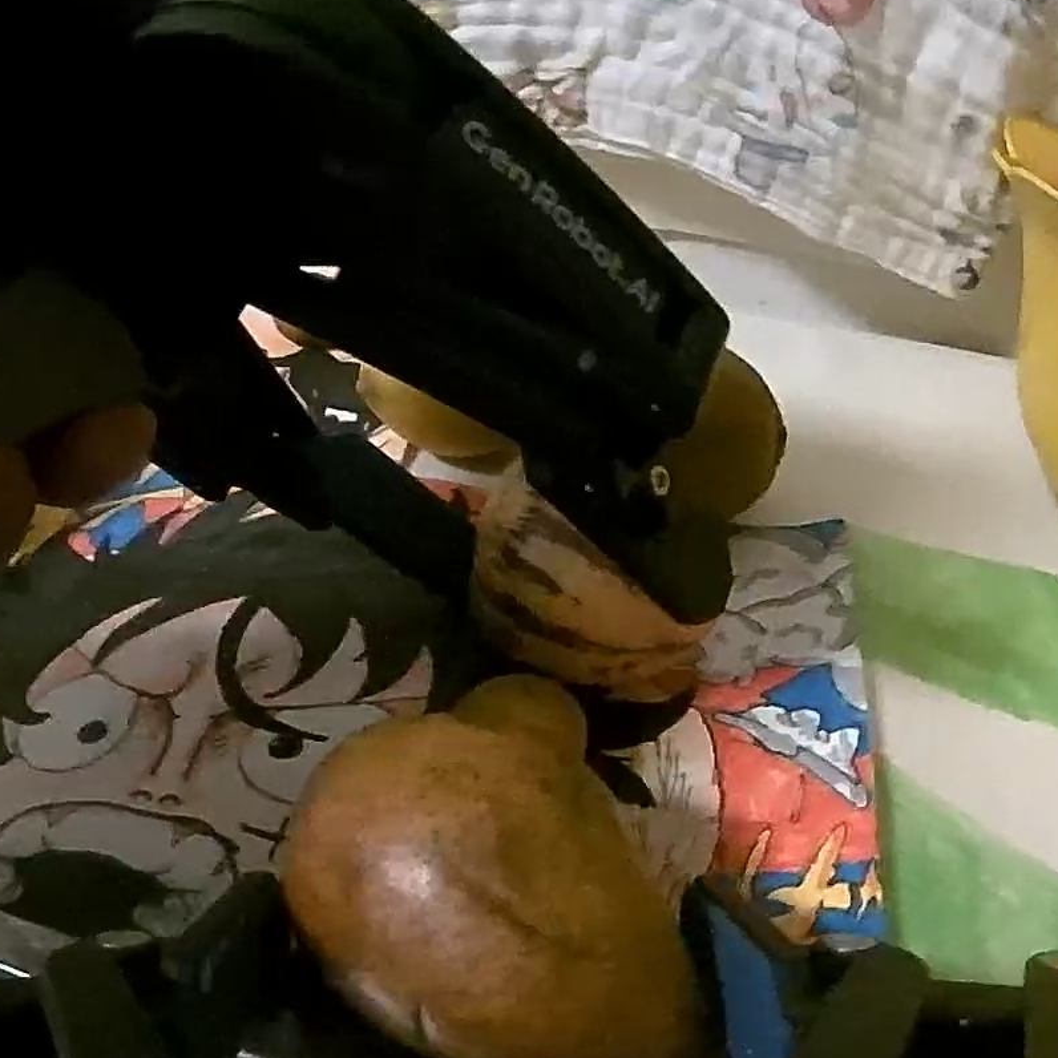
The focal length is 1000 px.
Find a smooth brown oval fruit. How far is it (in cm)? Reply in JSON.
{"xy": [459, 871], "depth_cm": 12.3}
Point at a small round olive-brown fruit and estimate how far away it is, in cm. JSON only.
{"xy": [725, 463], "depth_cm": 23.4}
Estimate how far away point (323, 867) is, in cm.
12.6
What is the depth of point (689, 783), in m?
0.194
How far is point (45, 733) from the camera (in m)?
0.207
